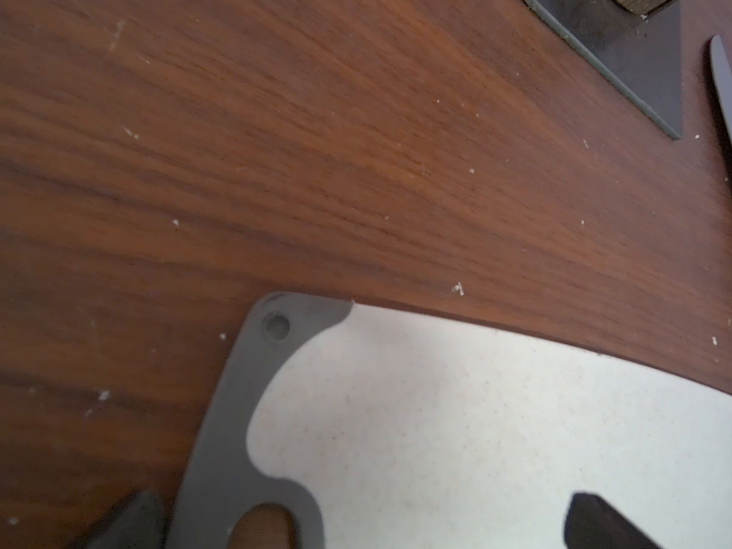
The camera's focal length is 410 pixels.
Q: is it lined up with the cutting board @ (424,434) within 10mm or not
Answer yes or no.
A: No
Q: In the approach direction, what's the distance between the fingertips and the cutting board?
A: 30mm
